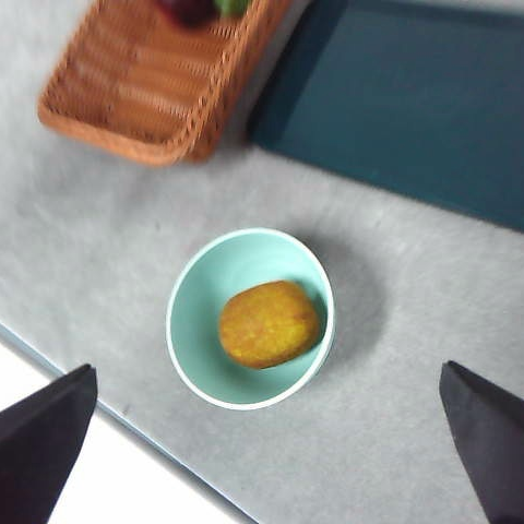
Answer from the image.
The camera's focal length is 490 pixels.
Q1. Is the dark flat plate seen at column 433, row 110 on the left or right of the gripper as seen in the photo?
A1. right

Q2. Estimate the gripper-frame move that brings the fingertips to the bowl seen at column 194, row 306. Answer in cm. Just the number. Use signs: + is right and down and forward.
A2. (-5.3, 8.7, 21.5)

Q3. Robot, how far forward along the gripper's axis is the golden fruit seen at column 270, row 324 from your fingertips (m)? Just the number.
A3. 0.183

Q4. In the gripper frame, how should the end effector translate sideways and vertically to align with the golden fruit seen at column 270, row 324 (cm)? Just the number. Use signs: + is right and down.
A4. (0.1, 8.5)

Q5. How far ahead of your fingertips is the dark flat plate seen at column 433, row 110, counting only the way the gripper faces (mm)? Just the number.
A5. 279

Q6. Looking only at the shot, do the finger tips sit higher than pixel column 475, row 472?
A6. yes

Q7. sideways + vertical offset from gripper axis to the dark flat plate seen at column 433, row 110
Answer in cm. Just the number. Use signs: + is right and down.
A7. (12.3, -4.3)

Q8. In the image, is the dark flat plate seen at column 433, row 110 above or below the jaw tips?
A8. above

